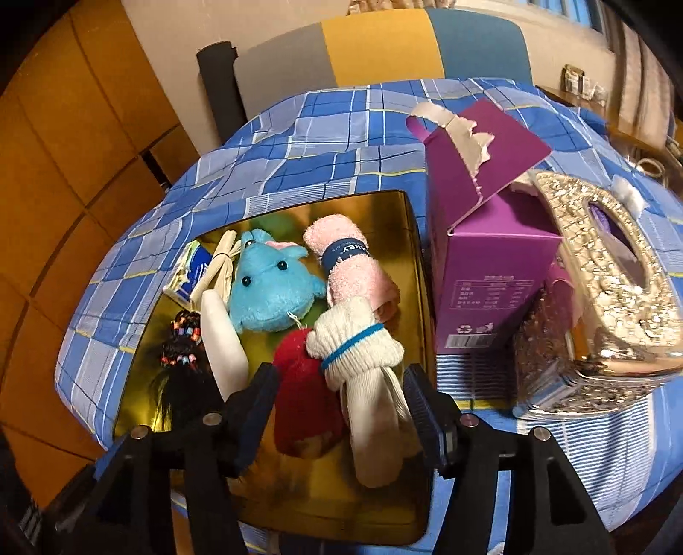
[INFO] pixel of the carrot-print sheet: no carrot-print sheet in view
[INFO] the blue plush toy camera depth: 19.3 centimeters
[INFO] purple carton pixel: (483,265)
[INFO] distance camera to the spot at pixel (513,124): 8.0 centimeters
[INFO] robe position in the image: can't see any robe
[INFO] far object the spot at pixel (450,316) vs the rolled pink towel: the rolled pink towel
